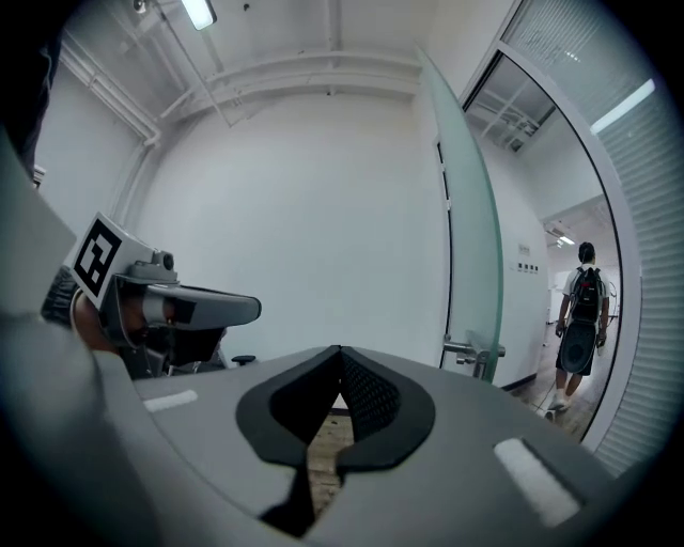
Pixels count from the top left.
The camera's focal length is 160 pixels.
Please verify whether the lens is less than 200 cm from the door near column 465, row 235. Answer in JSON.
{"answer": true}
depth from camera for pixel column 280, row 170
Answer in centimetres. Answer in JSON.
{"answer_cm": 120.9}
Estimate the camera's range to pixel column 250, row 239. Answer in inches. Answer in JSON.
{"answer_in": 45.6}
